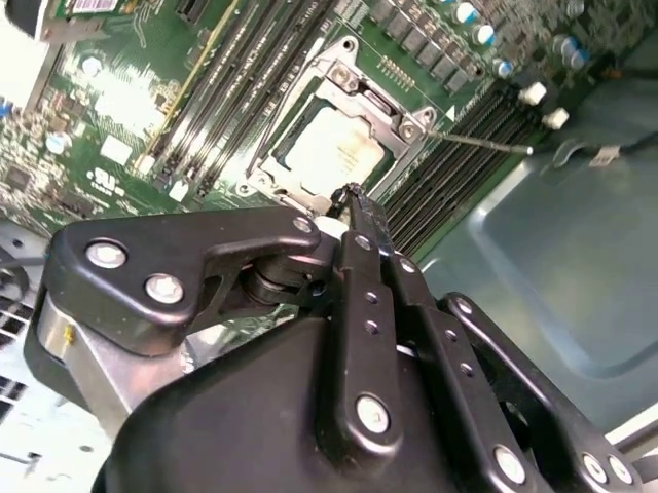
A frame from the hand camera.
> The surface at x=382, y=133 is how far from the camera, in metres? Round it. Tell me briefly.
0.22 meters, roughly.
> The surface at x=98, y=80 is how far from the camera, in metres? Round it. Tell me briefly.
0.20 meters, roughly.
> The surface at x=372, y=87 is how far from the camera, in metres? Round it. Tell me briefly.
0.20 meters, roughly.
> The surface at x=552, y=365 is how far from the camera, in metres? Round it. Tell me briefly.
0.16 meters, roughly.
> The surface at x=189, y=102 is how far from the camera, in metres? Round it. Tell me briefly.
0.20 meters, roughly.
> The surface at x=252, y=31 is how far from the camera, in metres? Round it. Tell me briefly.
0.19 meters, roughly.
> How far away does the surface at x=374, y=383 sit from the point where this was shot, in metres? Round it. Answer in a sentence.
The camera is 0.07 meters from the surface at x=374, y=383.
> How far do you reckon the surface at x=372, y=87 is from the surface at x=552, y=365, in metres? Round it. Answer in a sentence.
It's about 0.15 meters.
